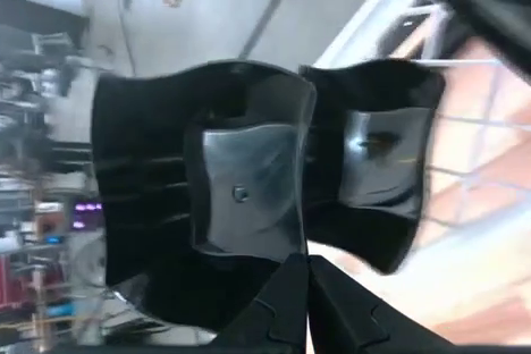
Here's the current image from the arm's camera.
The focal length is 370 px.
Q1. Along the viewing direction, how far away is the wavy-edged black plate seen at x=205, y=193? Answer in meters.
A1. 0.136 meters.

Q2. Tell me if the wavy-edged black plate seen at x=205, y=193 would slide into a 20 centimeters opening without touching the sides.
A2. Yes.

